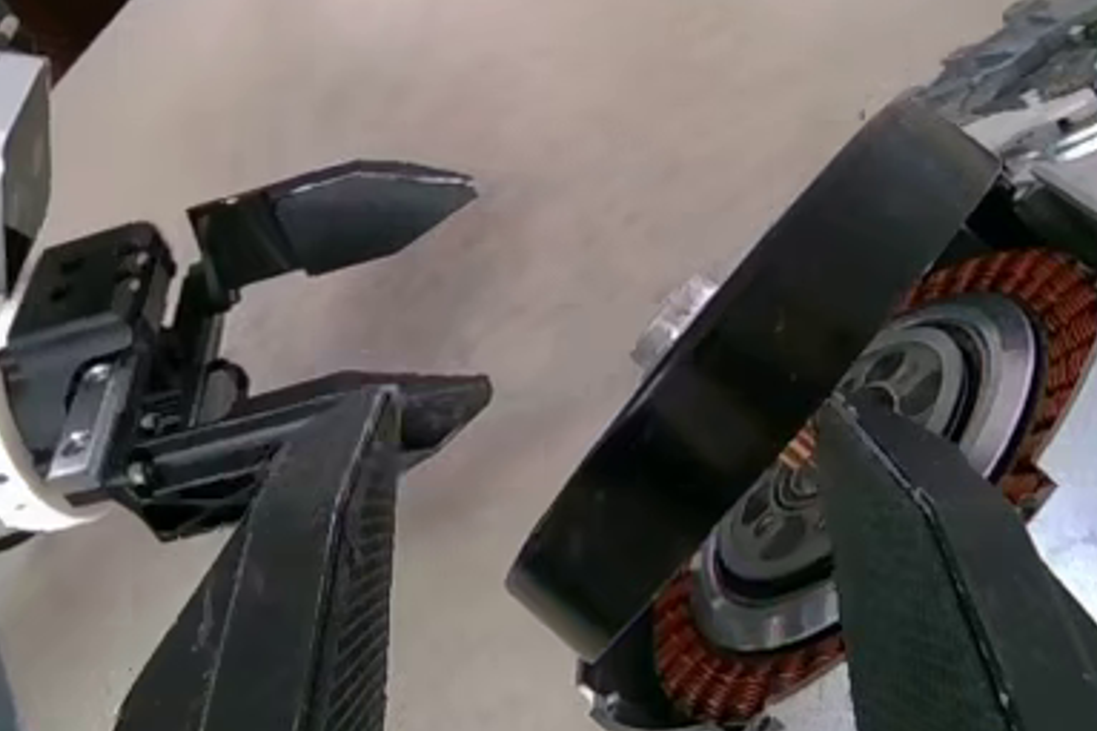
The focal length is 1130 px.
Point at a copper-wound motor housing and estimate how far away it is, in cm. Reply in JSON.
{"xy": [1075, 431], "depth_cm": 11.4}
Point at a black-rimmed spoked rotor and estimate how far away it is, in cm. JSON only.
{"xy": [771, 356], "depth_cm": 9.8}
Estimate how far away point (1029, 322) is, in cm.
12.4
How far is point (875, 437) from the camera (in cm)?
8.9
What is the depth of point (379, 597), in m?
0.082
